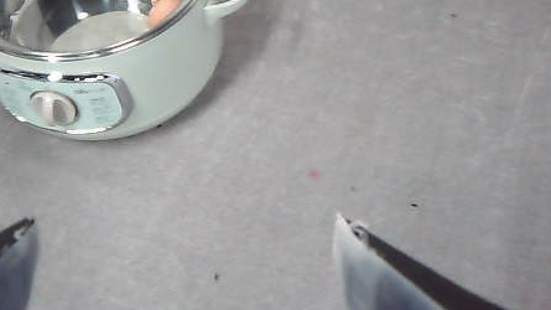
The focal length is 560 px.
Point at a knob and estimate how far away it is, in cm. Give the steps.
Location: (53, 107)
Endpoints: (32, 108), (76, 108)
Size in pixels = 76 − 32 = 44 px
Real size ≈ 3.9 cm
Distance = focal length × real size ÷ size in pixels = 560 × 3.9 ÷ 44 = 49.6 cm
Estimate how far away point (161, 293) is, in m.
0.461
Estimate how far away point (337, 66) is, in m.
0.582
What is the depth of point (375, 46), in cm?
59.3
